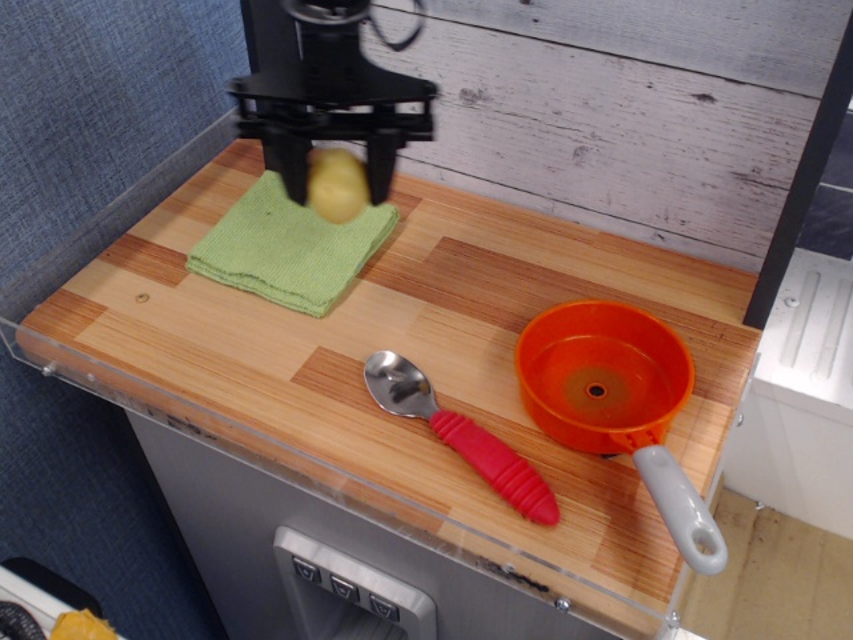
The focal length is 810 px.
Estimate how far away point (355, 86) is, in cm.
38.8
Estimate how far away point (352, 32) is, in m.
0.367
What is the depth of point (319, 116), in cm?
41.4
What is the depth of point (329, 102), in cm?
39.2
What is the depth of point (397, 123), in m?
0.407
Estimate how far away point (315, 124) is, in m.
0.410
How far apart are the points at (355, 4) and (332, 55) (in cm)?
2.6
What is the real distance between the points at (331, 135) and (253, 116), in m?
0.040
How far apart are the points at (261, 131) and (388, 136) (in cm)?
6.5
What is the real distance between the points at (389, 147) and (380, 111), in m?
0.018
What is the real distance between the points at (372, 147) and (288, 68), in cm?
5.8
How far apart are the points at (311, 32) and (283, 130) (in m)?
0.053
